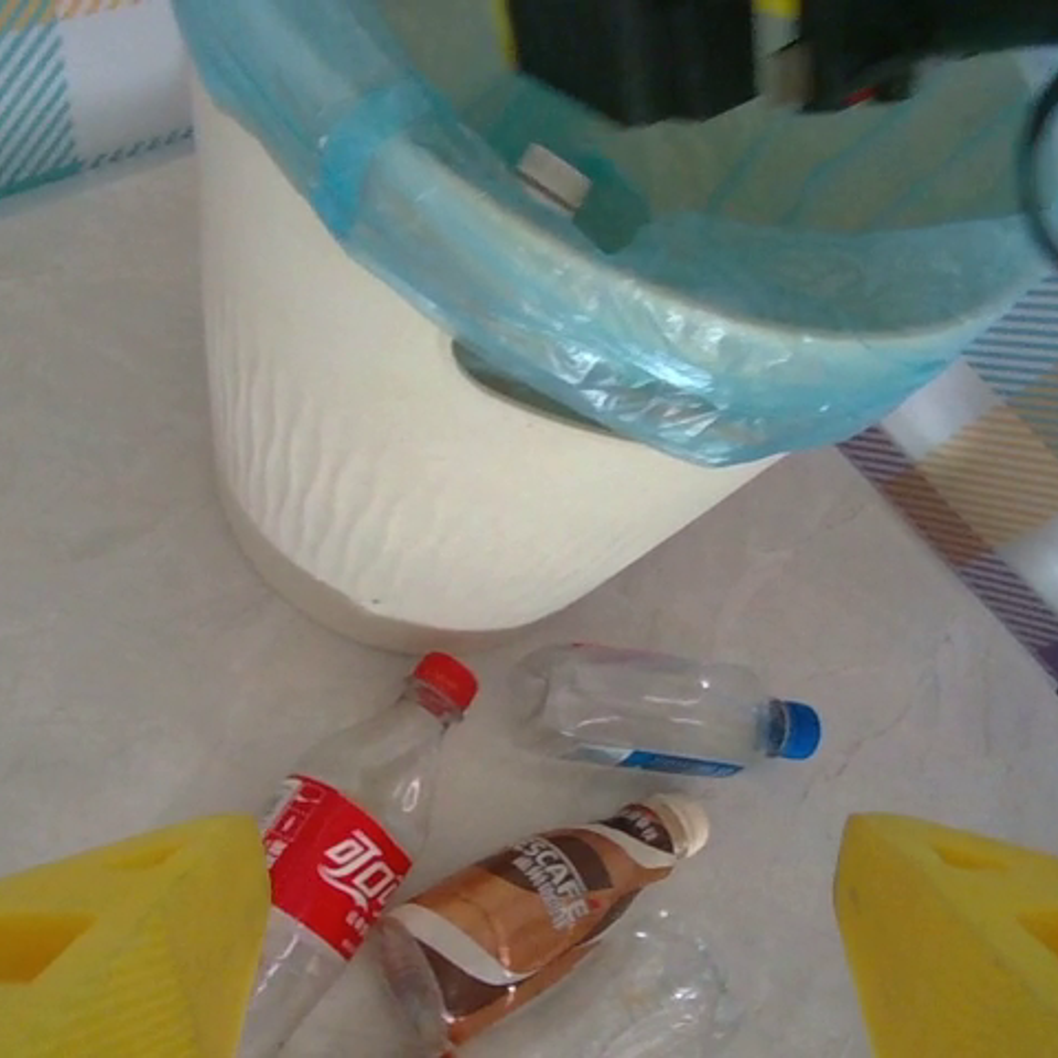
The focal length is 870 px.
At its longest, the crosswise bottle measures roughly seventeen centimetres.
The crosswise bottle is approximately six centimetres in width.
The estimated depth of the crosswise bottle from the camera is forty-two centimetres.
